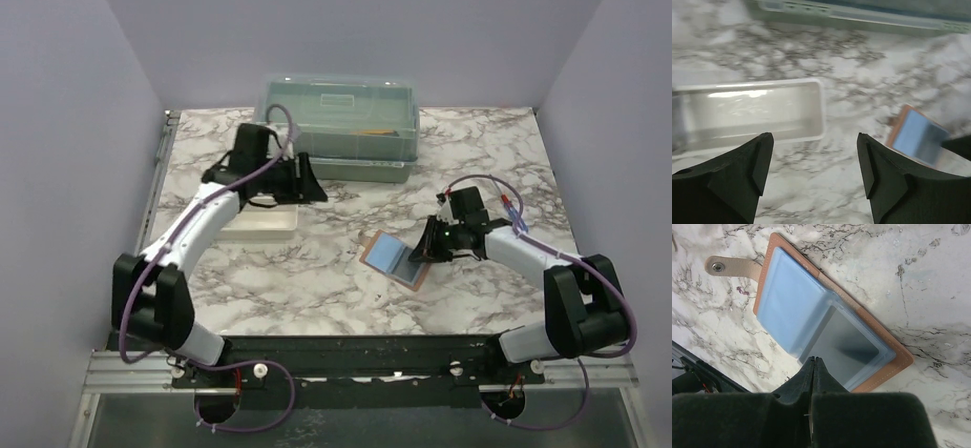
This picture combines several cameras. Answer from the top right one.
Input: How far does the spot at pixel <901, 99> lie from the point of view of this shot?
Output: 408 mm
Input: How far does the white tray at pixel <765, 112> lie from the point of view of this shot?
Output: 323 mm
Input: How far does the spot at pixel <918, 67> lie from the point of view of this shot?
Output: 412 mm
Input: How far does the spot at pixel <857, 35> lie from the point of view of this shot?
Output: 362 mm
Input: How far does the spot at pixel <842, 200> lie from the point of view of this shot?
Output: 392 mm
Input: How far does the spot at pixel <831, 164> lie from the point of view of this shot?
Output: 375 mm
